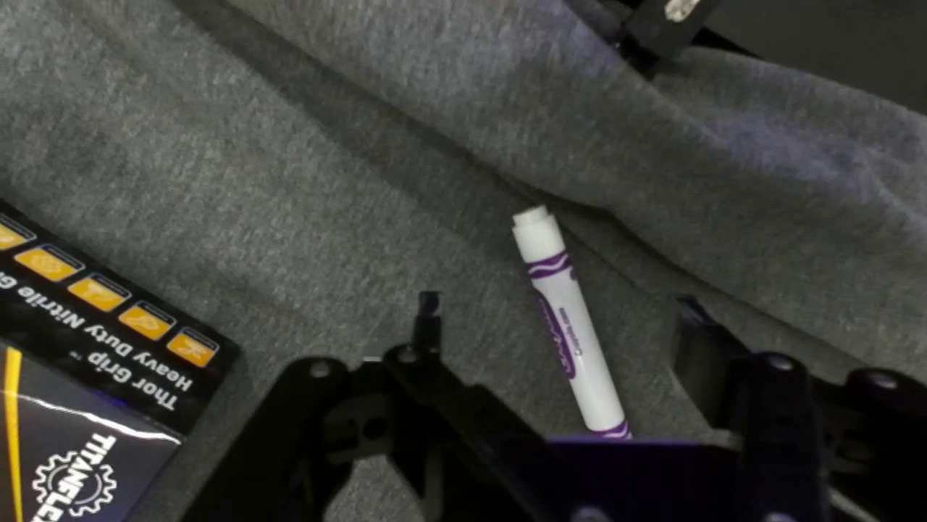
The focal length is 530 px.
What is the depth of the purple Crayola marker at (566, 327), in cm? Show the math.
Physical size ≈ 1.4 cm
Edges: (552, 332), (590, 319)
Size in pixels = sqrt((590 - 552)^2 + (332 - 319)^2) = 40 px
Distance = focal length * physical size / size in pixels = 530 * 1.4 / 40 = 18.6 cm
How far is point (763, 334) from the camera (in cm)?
19.3
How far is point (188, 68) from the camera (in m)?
0.181
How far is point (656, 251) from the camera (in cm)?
18.8
